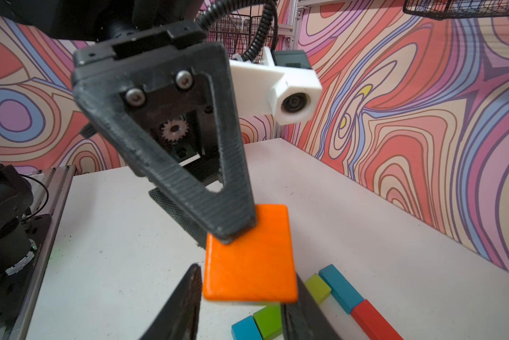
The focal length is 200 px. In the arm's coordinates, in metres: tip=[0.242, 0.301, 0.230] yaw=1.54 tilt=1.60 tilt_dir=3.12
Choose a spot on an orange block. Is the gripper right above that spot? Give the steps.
Orange block: at (249, 256)
Where the gripper would land: (244, 273)
Gap right in the image ≈ -0.001 m
Gap up in the image ≈ -0.011 m (as if seen from straight overhead; perspective puts the point's pixel above the landing spot)
Image right, in the arm's axes = (cos(yaw), sin(yaw)) = (cos(1.54), sin(1.54)) = (0.031, 1.000)
Image up, in the arm's axes = (-sin(yaw), cos(yaw)) = (-1.000, 0.031)
Move = gap right · image right + gap up · image up = -0.001 · (0.031, 1.000) + (-0.011) · (-1.000, 0.031) = (0.011, -0.001) m
Goal = tip + move = (0.242, 0.301) + (0.011, -0.001) = (0.253, 0.300) m
Distance to move = √(0.011² + (-0.001)²) = 0.011 m
Lined up (within 0.02 m)? 0.011 < 0.02, so yes
